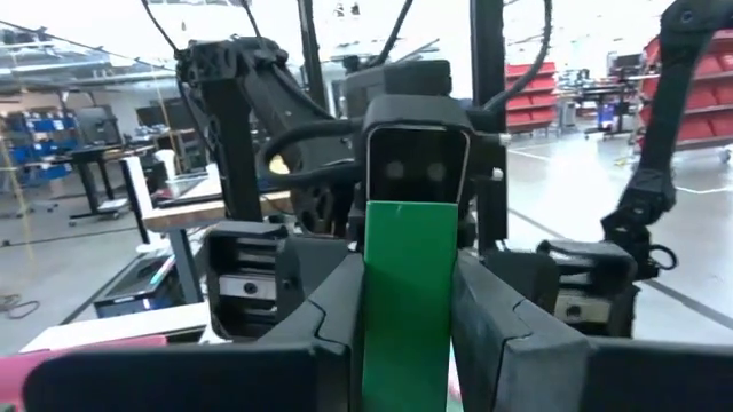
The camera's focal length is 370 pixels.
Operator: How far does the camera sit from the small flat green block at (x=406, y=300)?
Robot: approx. 3.9 in
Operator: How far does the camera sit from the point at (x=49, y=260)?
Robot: approx. 142.8 in
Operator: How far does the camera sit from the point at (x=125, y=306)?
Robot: approx. 59.1 in
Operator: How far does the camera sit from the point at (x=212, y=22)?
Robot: approx. 167.0 in
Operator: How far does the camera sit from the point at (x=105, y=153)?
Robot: approx. 186.4 in
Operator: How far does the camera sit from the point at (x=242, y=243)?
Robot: approx. 6.7 in
